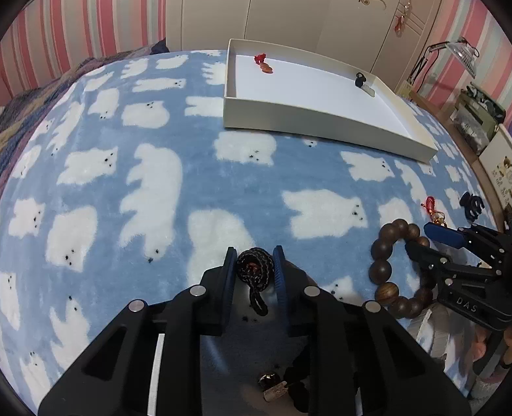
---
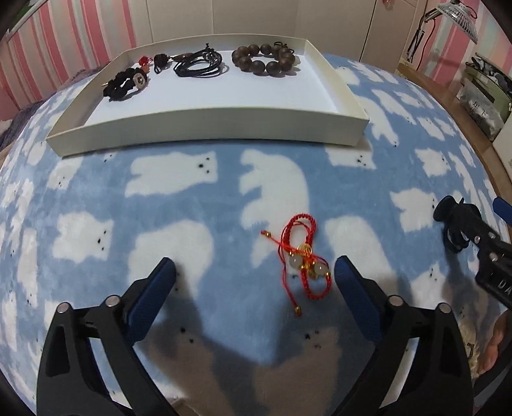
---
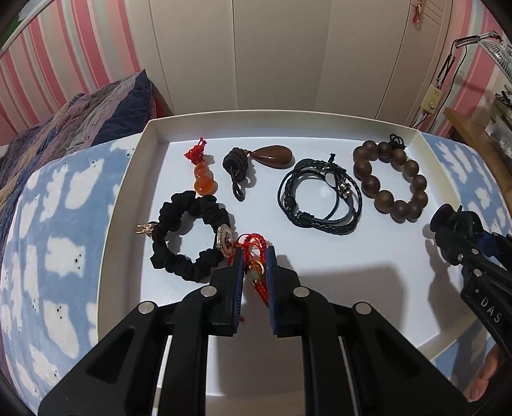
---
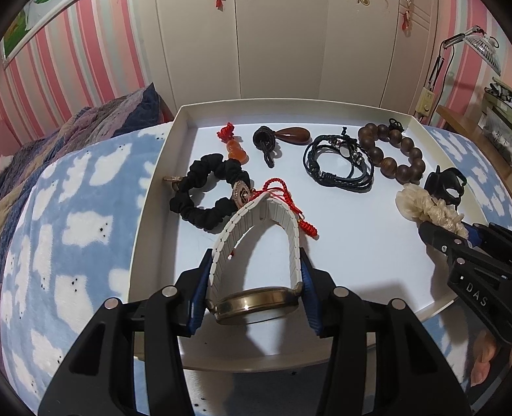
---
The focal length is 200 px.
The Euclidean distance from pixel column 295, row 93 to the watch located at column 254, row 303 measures 100.5cm.
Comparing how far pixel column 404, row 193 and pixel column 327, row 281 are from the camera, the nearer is pixel column 327, row 281.
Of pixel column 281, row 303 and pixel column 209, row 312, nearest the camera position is pixel column 281, row 303.
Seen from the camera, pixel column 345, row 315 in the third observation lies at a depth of 6.7cm.
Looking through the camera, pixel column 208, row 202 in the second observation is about 13.4cm away.
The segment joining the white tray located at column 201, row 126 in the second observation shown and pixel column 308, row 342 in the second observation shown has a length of 16.5cm.
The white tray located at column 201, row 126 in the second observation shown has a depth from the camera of 14.4cm.
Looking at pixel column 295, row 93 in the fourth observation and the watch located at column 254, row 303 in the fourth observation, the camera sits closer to the watch located at column 254, row 303 in the fourth observation.
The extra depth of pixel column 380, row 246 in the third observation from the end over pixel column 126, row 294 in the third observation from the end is 5.5cm.
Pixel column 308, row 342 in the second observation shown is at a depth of 9.6cm.
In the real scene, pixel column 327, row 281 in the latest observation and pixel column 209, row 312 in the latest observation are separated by 7.5cm, point to point.
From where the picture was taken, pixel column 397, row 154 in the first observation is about 22.9cm away.
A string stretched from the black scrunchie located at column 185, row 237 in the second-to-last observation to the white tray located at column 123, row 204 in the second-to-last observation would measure 5.6cm.
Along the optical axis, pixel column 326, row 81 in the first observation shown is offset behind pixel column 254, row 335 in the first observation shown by 19.2cm.
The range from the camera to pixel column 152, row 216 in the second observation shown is 12.7cm.
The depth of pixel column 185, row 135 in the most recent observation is 20.4cm.
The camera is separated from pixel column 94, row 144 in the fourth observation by 22.3cm.
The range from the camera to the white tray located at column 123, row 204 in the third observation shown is 13.1cm.
